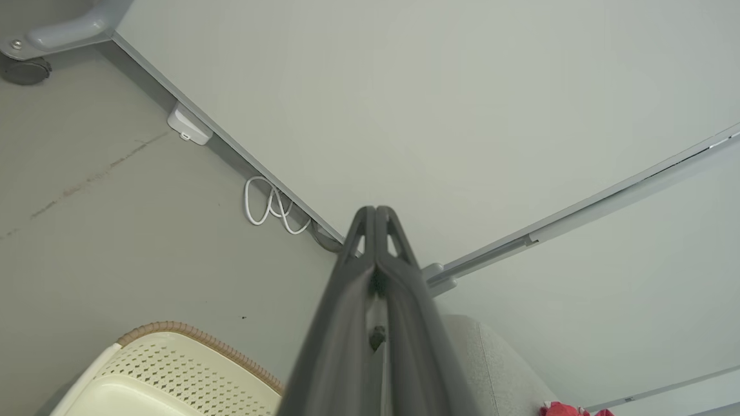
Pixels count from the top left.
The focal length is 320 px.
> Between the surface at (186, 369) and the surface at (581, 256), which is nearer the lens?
surface at (186, 369)
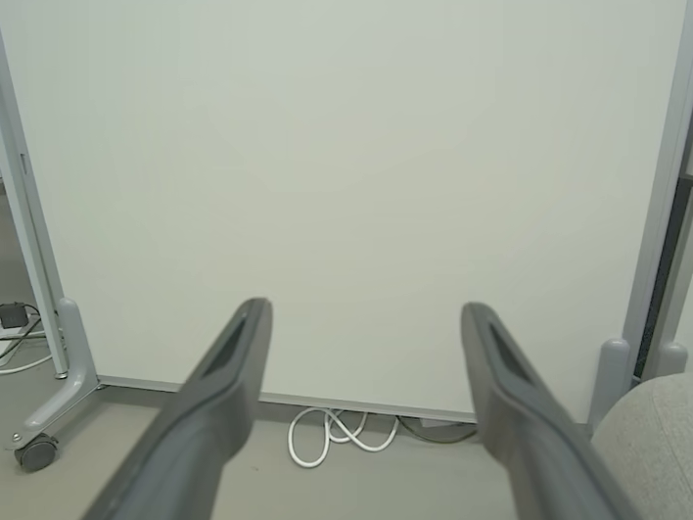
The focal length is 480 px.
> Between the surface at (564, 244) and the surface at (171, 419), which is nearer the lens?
surface at (171, 419)
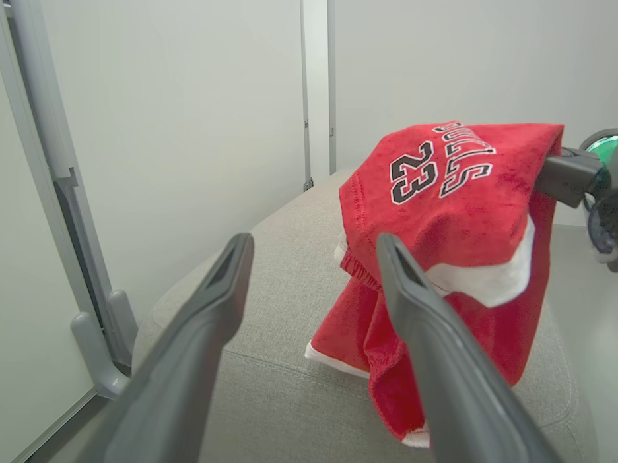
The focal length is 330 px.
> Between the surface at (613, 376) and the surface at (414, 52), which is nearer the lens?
surface at (613, 376)
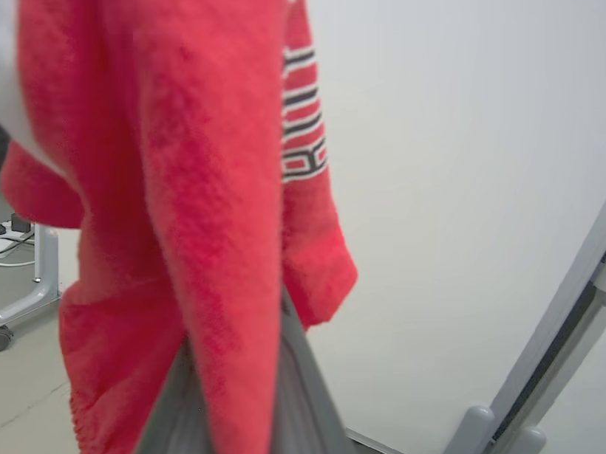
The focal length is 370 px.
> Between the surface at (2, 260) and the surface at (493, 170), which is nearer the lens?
surface at (493, 170)
